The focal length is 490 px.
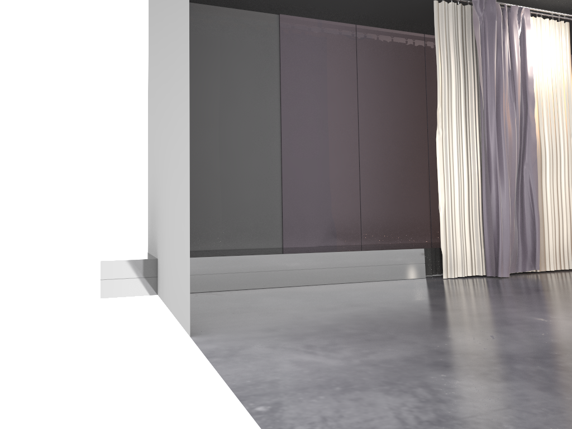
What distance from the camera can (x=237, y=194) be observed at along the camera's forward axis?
5.45 meters

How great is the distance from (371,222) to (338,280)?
4.85 ft

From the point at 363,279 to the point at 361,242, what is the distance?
46.5 inches

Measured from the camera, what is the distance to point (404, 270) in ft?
16.2

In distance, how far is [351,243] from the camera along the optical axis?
19.3 feet

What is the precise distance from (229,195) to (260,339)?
3057 millimetres

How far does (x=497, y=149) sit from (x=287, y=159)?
2223mm

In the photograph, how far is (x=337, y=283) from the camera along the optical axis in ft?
15.3

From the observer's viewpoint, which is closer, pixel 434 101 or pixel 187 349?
pixel 187 349

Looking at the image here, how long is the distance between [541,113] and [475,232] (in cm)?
161

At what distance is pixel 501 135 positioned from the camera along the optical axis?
505 centimetres

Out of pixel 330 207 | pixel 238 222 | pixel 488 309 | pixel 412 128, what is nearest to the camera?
pixel 488 309

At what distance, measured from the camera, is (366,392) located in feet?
5.55

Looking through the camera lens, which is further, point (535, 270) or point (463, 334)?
point (535, 270)

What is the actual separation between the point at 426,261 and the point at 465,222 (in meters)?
0.57

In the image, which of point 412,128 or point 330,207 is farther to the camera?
point 412,128

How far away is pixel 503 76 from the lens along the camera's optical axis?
510cm

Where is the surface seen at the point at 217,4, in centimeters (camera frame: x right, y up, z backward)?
(-76, 205, -546)

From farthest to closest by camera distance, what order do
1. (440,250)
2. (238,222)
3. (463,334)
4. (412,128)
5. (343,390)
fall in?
(412,128) → (238,222) → (440,250) → (463,334) → (343,390)

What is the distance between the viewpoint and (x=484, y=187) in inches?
198

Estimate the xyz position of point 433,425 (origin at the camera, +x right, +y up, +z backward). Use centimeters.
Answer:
(42, -67, -141)

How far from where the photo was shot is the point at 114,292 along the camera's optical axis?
3984 mm

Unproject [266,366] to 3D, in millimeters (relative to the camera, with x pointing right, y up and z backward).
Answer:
(-79, -720, -2024)
